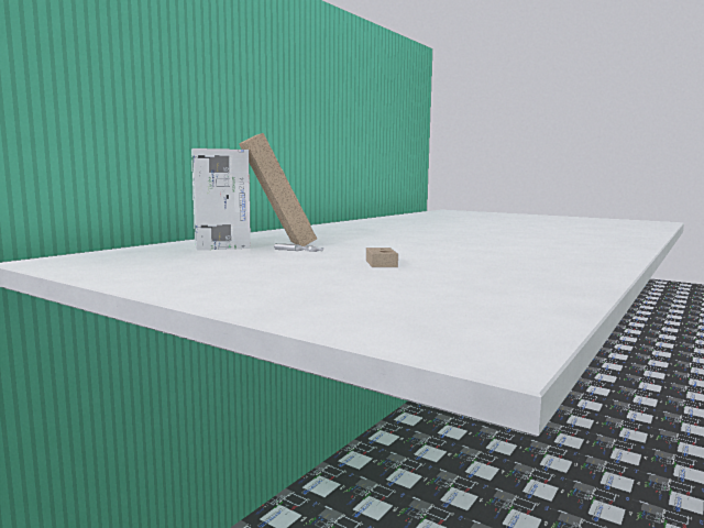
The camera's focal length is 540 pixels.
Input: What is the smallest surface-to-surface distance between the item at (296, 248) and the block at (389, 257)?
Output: 10 cm
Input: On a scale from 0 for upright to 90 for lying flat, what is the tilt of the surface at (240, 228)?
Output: 0°
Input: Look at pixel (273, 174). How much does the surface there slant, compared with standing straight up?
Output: 0°
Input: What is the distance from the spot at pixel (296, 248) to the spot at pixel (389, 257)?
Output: 21 cm
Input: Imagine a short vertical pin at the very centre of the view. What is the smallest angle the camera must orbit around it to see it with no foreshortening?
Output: 10°
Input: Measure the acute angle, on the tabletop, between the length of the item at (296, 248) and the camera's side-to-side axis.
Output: 19°
